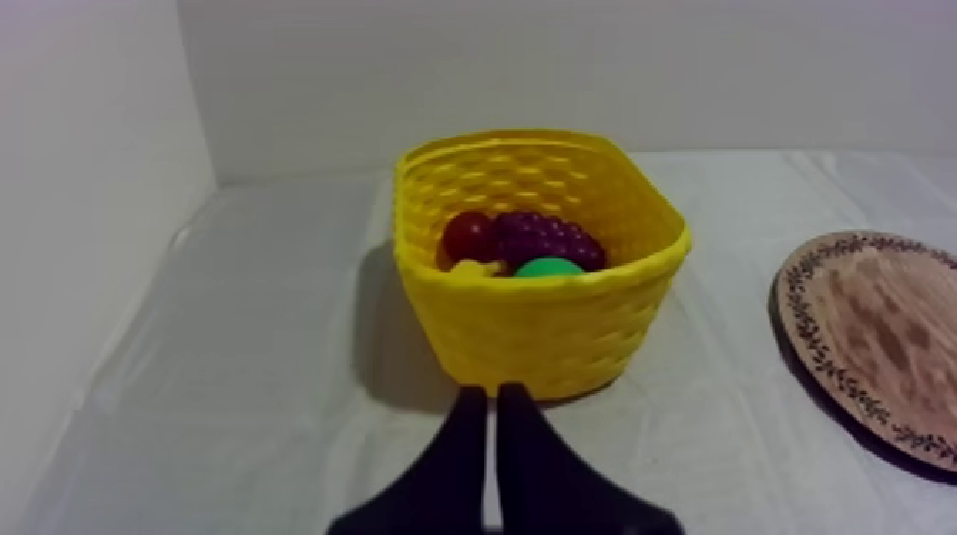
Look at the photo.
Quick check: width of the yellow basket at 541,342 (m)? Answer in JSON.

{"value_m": 0.165}

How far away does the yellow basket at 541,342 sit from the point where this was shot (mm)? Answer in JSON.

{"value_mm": 318}

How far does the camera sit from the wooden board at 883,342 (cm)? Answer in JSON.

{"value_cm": 35.8}

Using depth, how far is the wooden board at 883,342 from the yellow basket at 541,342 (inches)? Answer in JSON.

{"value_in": 11.7}

